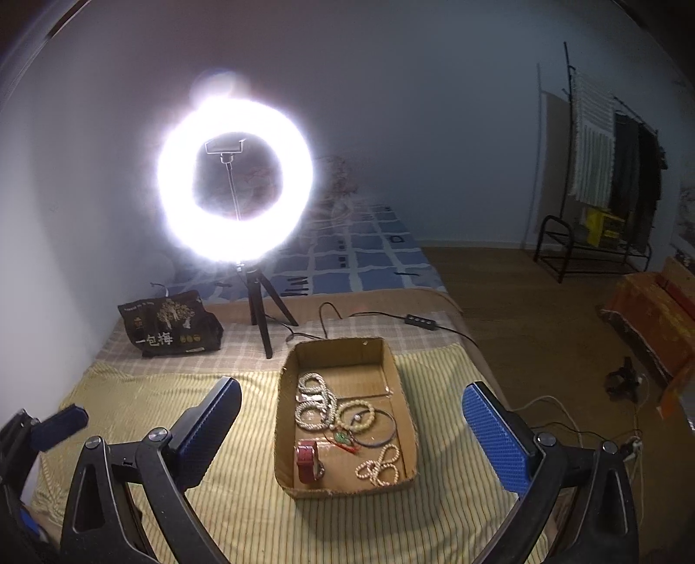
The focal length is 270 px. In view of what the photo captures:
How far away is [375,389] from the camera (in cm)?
43.7

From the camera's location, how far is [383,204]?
5.329 ft

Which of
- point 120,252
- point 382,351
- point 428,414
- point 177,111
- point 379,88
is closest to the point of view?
point 428,414

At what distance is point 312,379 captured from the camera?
18.05 inches

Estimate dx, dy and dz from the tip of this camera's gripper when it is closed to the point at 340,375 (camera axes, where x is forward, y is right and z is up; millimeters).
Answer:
(339, -17, -97)

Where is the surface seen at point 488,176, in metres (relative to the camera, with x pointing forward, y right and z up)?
(1.544, 0.977, 0.878)

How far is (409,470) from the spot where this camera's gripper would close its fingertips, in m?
0.262

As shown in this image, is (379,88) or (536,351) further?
(379,88)

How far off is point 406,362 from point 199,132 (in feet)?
1.786

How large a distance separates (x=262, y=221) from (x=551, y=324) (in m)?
1.343

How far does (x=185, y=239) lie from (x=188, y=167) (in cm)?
13.4

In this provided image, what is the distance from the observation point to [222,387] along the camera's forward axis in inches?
3.88

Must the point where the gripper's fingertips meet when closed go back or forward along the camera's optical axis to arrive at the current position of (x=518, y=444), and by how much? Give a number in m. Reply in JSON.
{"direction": "back", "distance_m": 0.065}

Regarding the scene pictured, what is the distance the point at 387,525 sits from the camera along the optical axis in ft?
0.809

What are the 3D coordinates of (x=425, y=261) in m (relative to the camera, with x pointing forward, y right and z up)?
(0.905, 0.269, 0.140)

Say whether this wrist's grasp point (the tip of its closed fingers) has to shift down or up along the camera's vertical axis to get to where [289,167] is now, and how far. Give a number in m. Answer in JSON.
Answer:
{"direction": "up", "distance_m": 0.248}

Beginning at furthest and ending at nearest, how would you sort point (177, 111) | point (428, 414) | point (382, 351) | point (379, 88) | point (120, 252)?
point (379, 88)
point (177, 111)
point (120, 252)
point (382, 351)
point (428, 414)

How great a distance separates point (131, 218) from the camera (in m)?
0.657

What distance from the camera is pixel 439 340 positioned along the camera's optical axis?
53.9 cm

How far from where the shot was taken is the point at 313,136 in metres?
1.399

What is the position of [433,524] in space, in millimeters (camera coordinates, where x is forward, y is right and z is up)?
(238, 107, -283)

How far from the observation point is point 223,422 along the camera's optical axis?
3.59 inches

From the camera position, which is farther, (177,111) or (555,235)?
(555,235)

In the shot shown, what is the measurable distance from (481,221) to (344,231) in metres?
1.172

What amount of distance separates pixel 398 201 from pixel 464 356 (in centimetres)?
141.1

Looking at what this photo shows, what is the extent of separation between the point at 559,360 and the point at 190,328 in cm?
129.9

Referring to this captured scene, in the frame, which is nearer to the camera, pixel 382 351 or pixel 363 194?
pixel 382 351
